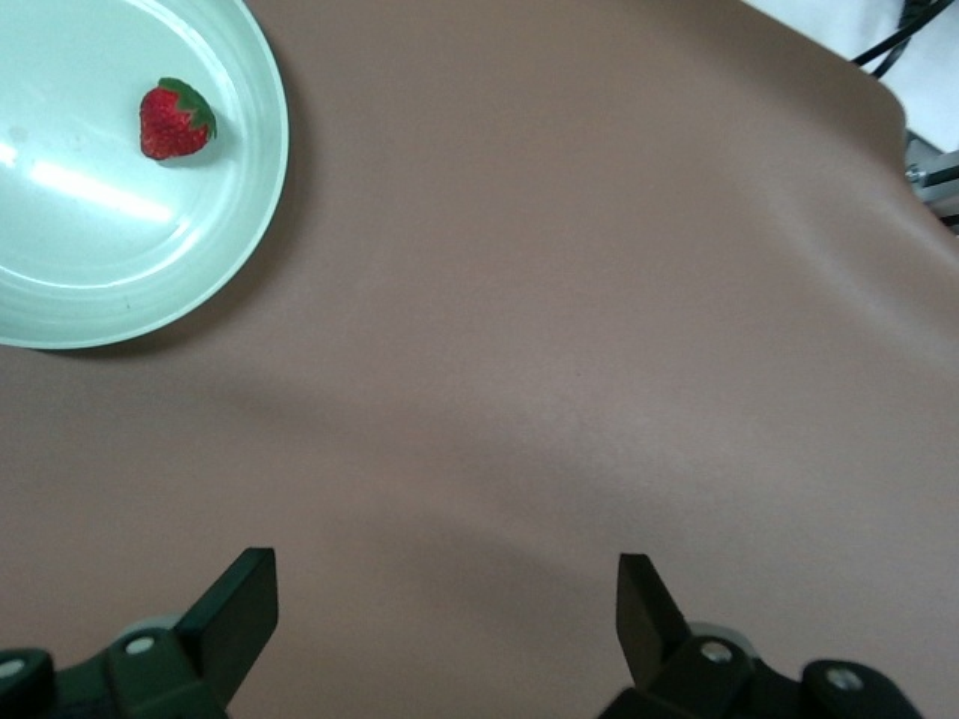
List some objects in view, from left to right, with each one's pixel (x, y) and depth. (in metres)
1. light green plate: [101, 241], 0.275 m
2. red strawberry: [176, 120], 0.263 m

